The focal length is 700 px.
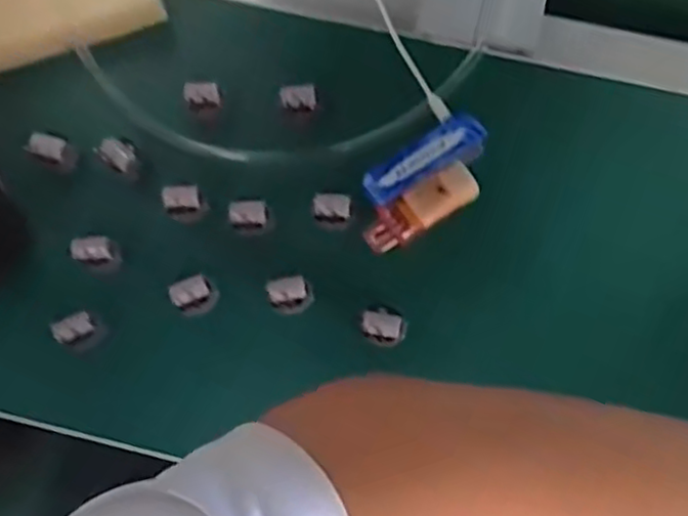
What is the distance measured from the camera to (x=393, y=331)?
40.1 centimetres

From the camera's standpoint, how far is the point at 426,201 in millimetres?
417

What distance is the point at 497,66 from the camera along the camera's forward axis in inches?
18.28

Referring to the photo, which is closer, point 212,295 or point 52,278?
point 212,295

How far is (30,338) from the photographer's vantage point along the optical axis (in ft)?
1.63

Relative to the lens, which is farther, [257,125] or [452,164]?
[257,125]

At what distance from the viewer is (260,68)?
19.41 inches

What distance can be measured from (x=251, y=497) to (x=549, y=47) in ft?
1.27

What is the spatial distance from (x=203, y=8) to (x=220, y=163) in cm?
11.4

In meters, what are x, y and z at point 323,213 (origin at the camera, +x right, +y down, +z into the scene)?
(-0.011, -0.026, 0.421)

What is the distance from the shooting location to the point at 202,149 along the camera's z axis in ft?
1.43

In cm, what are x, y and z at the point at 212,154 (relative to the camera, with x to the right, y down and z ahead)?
(-7.8, -6.2, 43.8)

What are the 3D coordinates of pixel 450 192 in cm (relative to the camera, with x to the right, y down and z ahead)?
(6.4, -3.8, 41.8)

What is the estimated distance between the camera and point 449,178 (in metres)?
0.42

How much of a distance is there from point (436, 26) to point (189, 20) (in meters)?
0.16

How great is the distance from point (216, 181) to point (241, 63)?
0.10m

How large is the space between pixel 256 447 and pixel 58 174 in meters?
0.31

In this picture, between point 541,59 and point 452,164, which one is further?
point 541,59

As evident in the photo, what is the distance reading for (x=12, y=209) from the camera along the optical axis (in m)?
0.45

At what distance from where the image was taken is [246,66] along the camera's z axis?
0.49m

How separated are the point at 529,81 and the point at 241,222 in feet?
0.72
